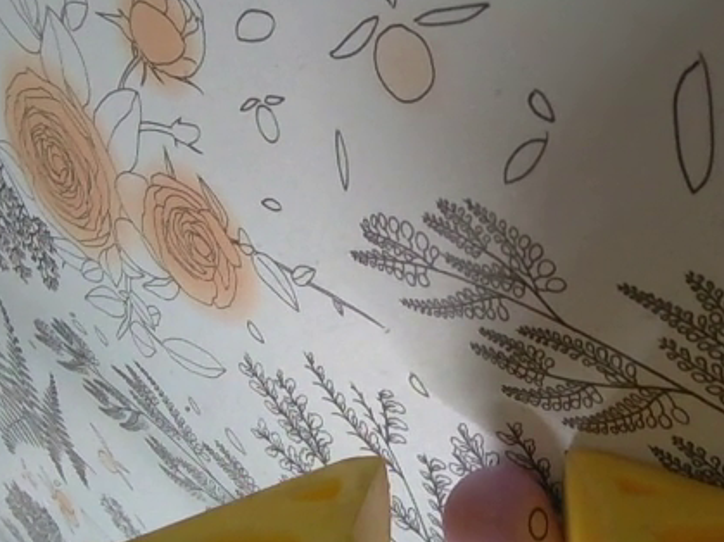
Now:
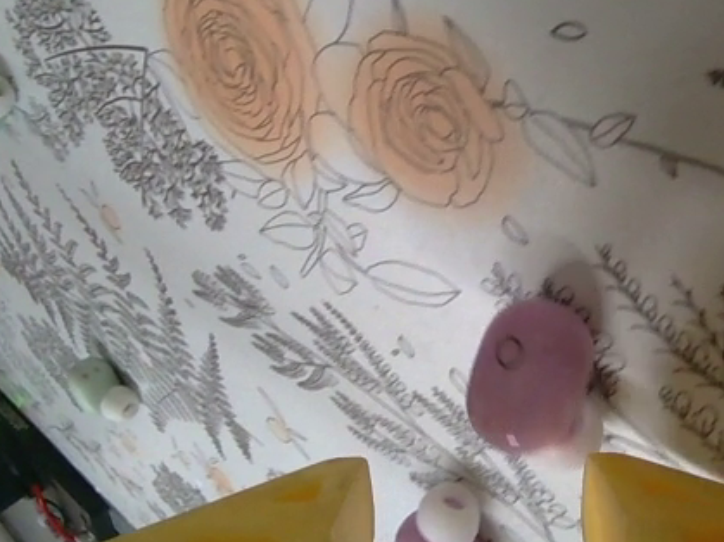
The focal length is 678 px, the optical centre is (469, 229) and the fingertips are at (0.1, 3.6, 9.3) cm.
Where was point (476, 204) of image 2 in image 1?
[229, 308]
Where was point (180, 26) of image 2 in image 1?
[18, 128]
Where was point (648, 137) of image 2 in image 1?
[324, 285]
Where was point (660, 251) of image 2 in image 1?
[341, 363]
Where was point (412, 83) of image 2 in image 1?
[181, 213]
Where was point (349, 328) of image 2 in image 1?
[154, 385]
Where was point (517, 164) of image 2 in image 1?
[251, 286]
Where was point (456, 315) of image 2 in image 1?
[224, 386]
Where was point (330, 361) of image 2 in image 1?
[142, 409]
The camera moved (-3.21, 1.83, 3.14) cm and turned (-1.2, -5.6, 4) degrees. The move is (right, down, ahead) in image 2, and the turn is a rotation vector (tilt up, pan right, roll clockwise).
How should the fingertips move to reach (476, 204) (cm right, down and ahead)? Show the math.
Same point in image 1: (229, 308)
Lens distortion: small
Without the rotation = (229, 308) rotated by (1.2, 5.6, -4) degrees = (307, 305)
Disparity in x = 307 - 476 = -169 px
Pixels from centre = 307 - 469 = -162 px
Depth = (focal length * move right - pixels from centre * move ahead) / disparity = (678 * (-3.21) - (-162) * 3.14) / (-169) = (-2176.38 - (-508.68)) / (-169) = -1667.7 / (-169) = 9.9 cm
Right of the camera = (x - centre x) * depth / focal length = (476 - 469) * 9.9 / 678 = 0.1 cm
Down from the camera = (y - centre y) * depth / focal length = (204 - 229) * 9.9 / 678 = -0.4 cm
Offset = (right, down, depth) - fingertips = (0.1, -0.4, 9.9) - (0.1, 3.6, 9.3) = (0.0, -4.0, 0.6) cm
Is that point where the fingertips would close? no
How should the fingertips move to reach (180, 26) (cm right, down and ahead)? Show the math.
Same point in image 1: (18, 128)
Lens distortion: small
Without the rotation = (18, 128) rotated by (1.2, 5.6, -4) degrees = (101, 147)
Disparity in y = 147 - 26 = 121 px
Pixels from centre = 147 - 229 = -82 px
Depth = (focal length * move down - pixels from centre * move ahead) / disparity = (678 * 1.83 - (-82) * 3.14) / 121 = (1240.74 - (-257.48)) / 121 = 1498.22 / 121 = 12.4 cm
Right of the camera = (x - centre x) * depth / focal length = (180 - 469) * 12.4 / 678 = -5.3 cm
Down from the camera = (y - centre y) * depth / focal length = (26 - 229) * 12.4 / 678 = -3.7 cm
Offset = (right, down, depth) - fingertips = (-5.3, -3.7, 12.4) - (0.1, 3.6, 9.3) = (-5.4, -7.3, 3.1) cm
Is that point where the fingertips would close? no
